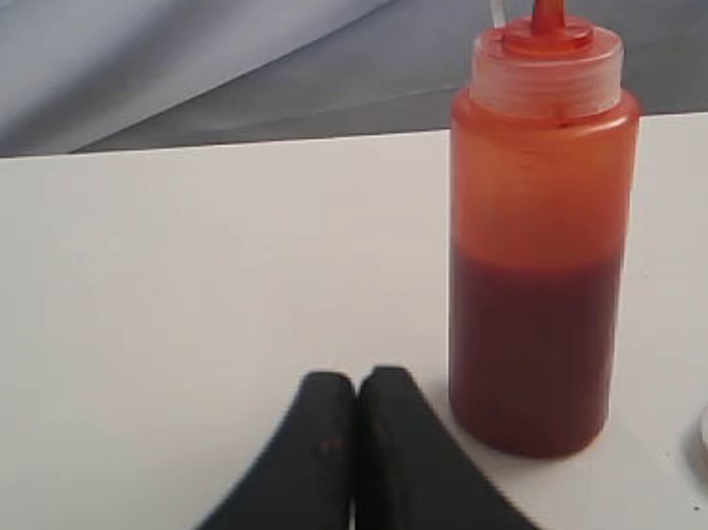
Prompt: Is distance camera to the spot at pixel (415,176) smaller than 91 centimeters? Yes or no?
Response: Yes

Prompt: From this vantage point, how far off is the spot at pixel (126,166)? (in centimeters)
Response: 68.0 centimeters

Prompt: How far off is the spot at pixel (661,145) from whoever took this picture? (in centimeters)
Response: 67.2 centimeters

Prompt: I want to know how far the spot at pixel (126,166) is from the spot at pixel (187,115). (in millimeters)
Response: 582 millimeters

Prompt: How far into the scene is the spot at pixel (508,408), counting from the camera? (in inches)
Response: 15.2 inches

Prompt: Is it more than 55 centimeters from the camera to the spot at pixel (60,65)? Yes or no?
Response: Yes

